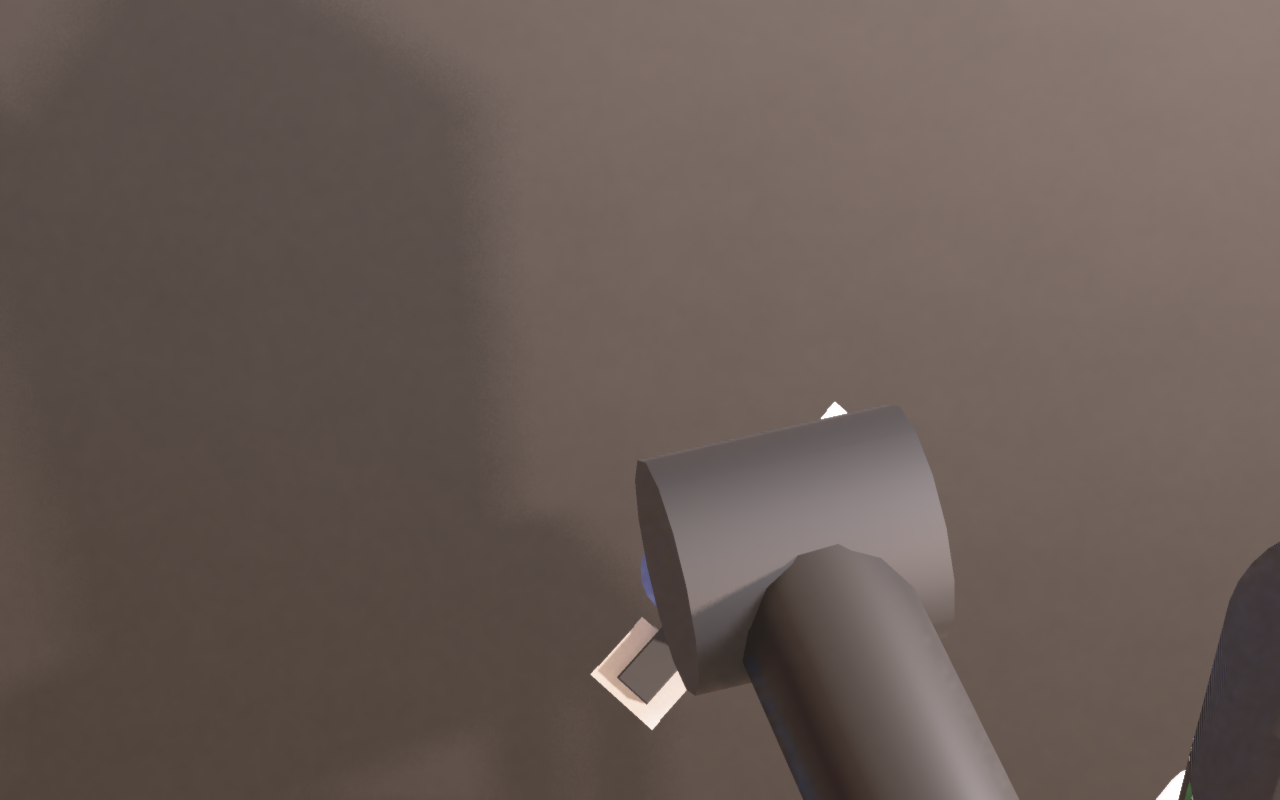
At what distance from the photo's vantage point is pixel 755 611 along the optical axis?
74.9cm

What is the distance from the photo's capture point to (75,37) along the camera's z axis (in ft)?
4.504

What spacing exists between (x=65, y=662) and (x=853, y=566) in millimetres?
1126

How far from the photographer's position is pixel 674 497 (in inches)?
29.60

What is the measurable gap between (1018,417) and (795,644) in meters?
0.831

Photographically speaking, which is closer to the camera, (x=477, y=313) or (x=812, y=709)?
(x=812, y=709)

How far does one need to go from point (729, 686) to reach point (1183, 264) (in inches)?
28.69

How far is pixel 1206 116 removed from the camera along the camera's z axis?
1.366 m

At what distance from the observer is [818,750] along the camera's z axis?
0.722 meters

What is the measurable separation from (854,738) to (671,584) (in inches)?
2.87

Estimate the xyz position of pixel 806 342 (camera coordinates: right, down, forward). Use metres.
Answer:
(0.080, -0.028, 1.514)

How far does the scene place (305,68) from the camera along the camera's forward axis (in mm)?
1379

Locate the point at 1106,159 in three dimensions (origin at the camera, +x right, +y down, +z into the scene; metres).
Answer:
(0.206, -0.106, 1.393)

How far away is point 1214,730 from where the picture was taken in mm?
931

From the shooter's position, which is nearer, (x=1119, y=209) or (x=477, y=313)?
(x=1119, y=209)

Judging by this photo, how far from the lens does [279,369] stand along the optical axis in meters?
1.559

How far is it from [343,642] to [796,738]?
1055mm

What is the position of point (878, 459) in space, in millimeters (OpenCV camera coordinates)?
(57, 14, 758)

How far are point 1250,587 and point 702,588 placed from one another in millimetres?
232

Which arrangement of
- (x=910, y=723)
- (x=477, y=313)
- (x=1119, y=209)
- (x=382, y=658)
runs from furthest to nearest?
(x=382, y=658), (x=477, y=313), (x=1119, y=209), (x=910, y=723)

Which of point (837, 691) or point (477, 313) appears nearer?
point (837, 691)

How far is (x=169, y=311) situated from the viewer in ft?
5.010

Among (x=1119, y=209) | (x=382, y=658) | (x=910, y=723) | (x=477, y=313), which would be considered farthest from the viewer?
(x=382, y=658)
